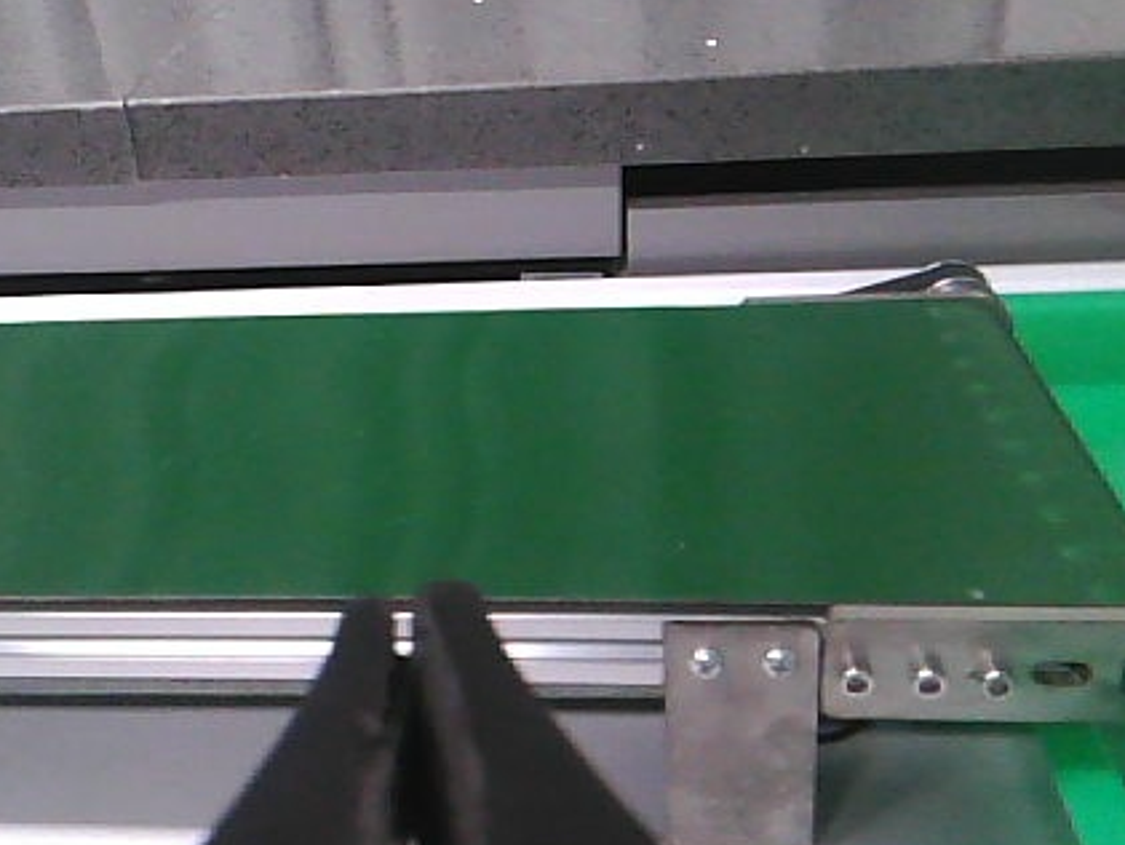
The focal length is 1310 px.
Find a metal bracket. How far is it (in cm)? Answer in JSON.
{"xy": [741, 677], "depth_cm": 29.3}
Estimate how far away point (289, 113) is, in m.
0.584
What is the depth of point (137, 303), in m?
0.627
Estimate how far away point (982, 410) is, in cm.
35.2
